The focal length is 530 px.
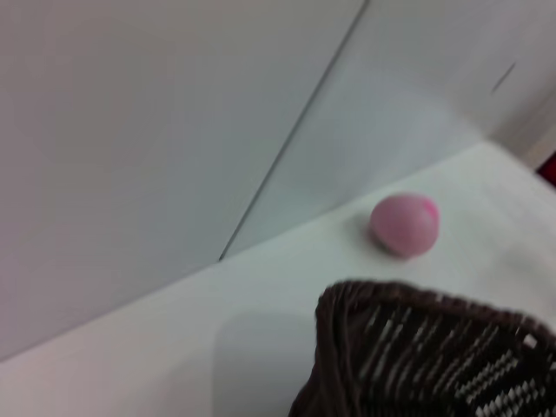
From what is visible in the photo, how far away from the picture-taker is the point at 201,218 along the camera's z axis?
338 millimetres

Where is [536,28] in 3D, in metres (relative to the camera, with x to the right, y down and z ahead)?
(0.274, -0.190, 0.554)

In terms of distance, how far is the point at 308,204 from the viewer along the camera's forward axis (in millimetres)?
465

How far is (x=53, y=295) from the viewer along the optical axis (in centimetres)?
28.4

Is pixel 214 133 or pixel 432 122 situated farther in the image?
pixel 432 122

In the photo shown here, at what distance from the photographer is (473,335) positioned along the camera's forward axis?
1.164ft

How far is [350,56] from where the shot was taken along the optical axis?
1.044 feet

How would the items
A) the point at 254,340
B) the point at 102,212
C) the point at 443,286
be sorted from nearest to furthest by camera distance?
the point at 102,212 < the point at 254,340 < the point at 443,286

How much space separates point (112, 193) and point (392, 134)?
30.1 centimetres

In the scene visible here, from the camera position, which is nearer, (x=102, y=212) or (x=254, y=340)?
(x=102, y=212)

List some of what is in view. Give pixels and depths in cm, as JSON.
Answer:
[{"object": "peach", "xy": [404, 224], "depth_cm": 49.2}]

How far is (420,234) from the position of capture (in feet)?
1.614

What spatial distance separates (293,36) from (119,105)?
97 millimetres

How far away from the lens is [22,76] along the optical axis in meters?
0.175

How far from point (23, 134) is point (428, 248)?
400 millimetres

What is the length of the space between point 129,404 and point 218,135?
163 millimetres

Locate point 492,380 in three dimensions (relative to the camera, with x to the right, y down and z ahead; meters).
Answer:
(0.154, 0.119, 0.375)

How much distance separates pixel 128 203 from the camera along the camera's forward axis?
0.269 meters
